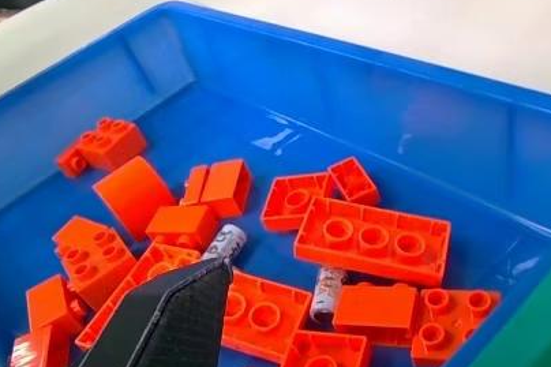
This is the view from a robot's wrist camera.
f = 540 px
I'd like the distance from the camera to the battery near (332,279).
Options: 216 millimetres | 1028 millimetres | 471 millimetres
216 millimetres

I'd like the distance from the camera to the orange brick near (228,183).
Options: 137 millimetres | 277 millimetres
277 millimetres

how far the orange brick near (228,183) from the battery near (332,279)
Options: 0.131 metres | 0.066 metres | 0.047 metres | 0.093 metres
0.093 metres

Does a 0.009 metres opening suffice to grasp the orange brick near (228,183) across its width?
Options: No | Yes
No

